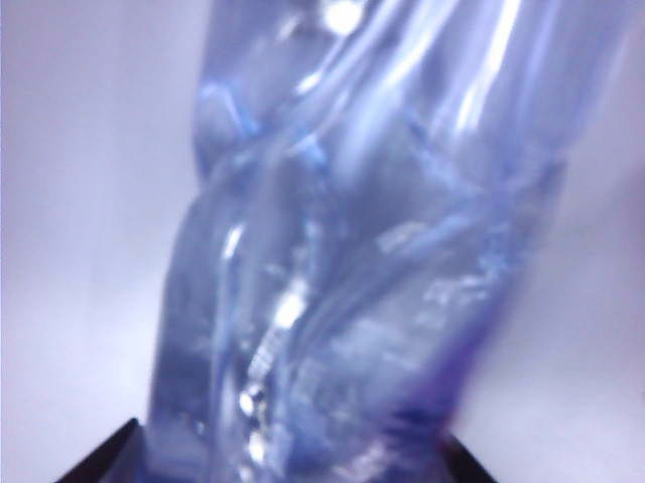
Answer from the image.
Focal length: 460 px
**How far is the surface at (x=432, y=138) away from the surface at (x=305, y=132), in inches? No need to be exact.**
It's about 1 inch.

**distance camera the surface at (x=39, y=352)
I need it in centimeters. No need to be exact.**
13 centimeters.

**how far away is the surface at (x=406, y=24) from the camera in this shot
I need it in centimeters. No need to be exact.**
Estimated at 9 centimeters.

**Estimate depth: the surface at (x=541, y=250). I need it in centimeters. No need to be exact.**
That's 10 centimeters.

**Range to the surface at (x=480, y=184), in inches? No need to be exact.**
4 inches.

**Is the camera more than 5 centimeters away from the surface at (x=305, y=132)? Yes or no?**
Yes

